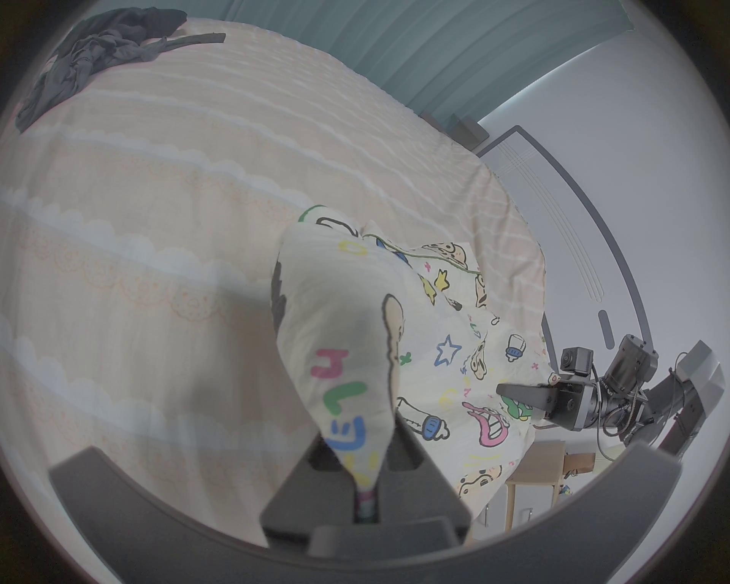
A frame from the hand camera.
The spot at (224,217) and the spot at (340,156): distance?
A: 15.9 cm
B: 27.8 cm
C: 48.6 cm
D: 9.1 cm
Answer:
A
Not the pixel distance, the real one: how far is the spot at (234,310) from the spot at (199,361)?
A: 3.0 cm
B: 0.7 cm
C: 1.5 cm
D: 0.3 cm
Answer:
A
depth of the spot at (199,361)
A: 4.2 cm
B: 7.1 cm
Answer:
B
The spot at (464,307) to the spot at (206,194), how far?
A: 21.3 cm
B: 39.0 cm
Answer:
A
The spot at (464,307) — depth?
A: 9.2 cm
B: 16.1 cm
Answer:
B
